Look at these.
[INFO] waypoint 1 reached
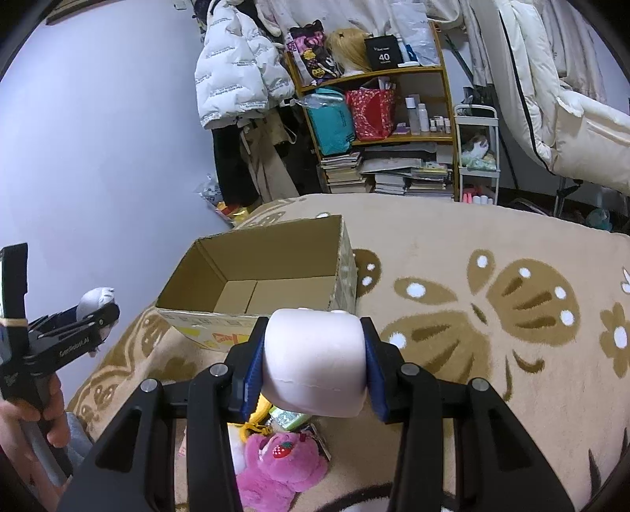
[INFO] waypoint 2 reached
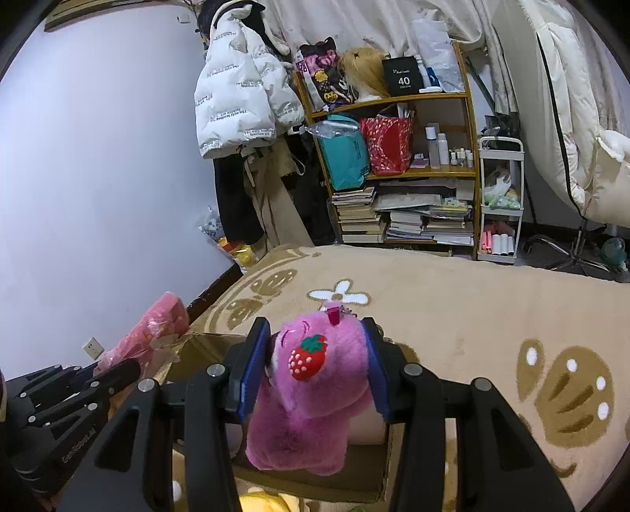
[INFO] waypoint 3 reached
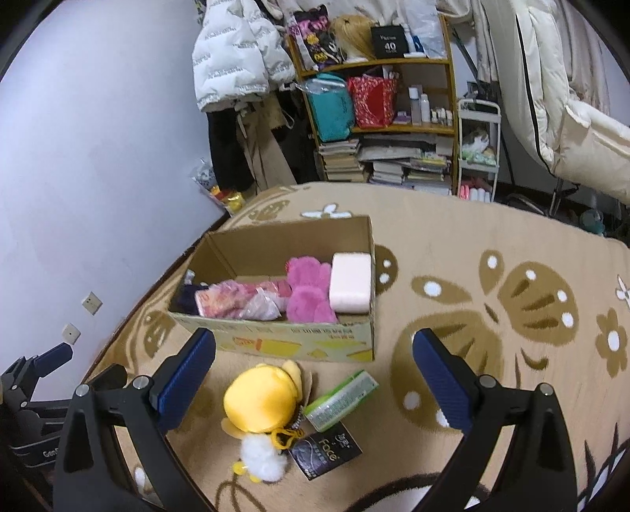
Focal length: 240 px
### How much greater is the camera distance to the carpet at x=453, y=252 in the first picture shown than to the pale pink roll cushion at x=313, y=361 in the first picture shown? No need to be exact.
Around 26 cm

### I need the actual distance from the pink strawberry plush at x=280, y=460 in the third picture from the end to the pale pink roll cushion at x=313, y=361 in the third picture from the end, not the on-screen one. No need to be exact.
Around 13 cm

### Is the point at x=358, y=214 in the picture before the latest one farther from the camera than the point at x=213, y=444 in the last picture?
Yes

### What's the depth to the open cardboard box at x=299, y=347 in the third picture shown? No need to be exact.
Around 26 cm

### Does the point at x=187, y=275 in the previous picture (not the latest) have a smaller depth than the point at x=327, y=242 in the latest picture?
No

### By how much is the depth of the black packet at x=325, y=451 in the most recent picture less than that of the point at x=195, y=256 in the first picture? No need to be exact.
17 cm

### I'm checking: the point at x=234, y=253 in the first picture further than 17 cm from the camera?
Yes

